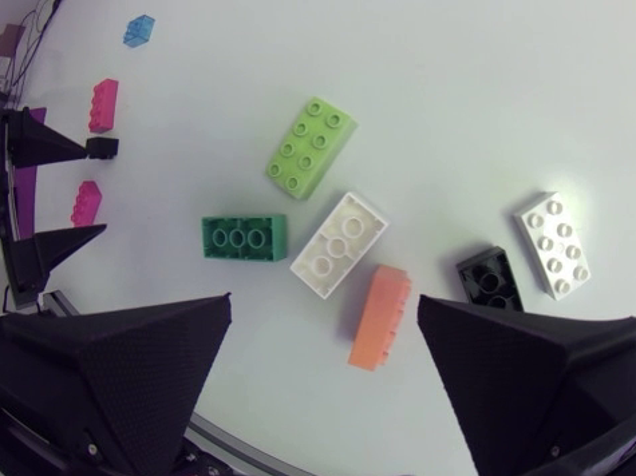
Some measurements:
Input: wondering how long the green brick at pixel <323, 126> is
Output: That's around 6.0 centimeters.
